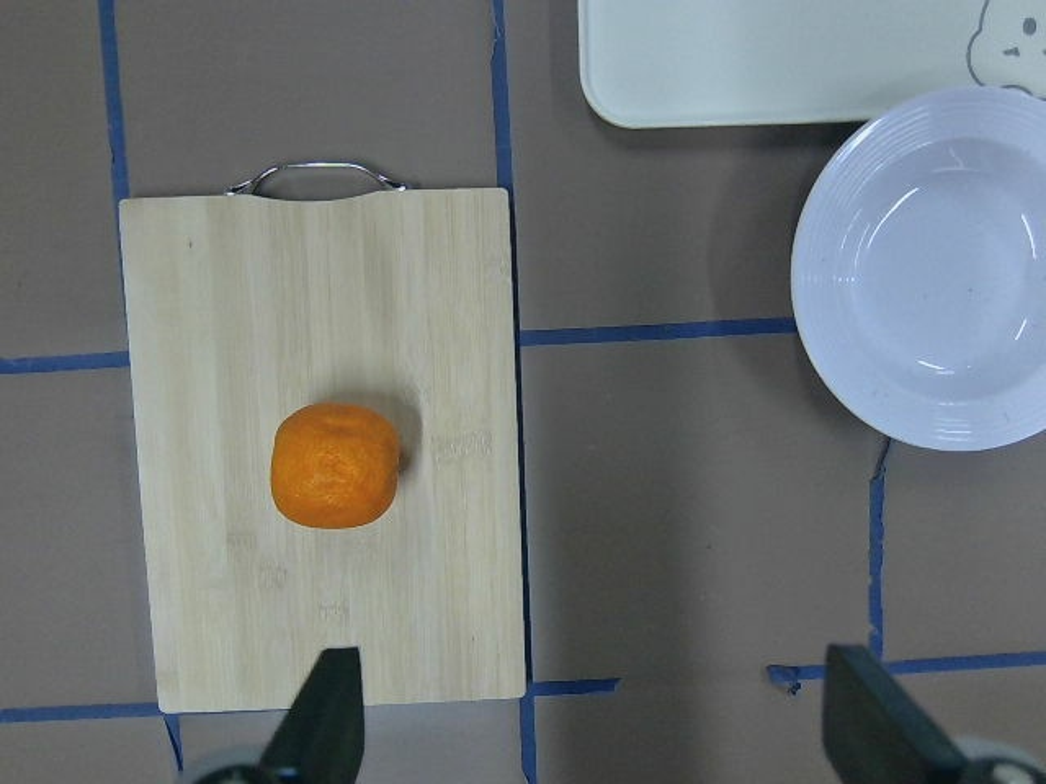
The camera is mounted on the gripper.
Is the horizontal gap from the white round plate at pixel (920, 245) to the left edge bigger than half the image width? yes
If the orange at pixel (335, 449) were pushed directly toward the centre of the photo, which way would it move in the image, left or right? right
